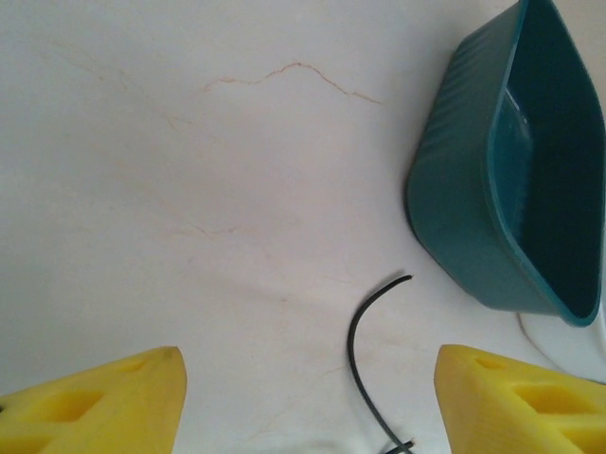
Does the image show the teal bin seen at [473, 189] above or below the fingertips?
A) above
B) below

A

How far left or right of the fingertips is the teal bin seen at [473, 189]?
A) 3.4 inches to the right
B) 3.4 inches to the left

A

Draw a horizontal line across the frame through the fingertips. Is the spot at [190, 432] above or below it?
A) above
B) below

B

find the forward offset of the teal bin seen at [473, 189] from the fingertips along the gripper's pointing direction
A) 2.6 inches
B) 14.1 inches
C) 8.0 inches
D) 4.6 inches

D

